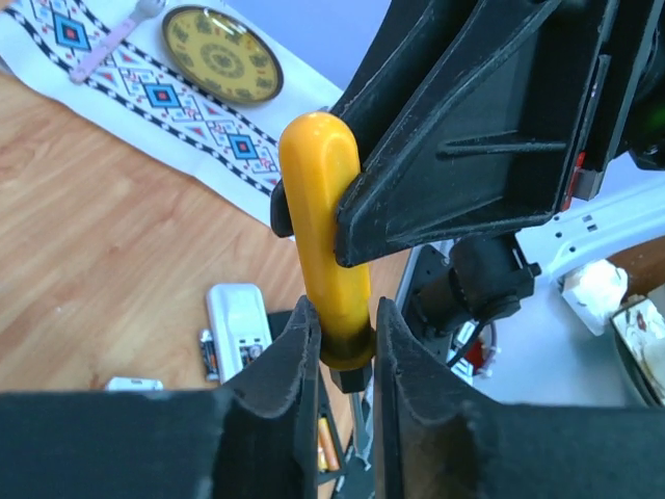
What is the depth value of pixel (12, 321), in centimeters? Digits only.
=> 31.2
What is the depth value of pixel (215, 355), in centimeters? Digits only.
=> 37.1
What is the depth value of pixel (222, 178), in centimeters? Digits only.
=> 46.8
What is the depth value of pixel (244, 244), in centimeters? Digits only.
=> 44.8
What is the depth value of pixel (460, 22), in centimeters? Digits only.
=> 12.6
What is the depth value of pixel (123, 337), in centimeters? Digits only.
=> 34.5
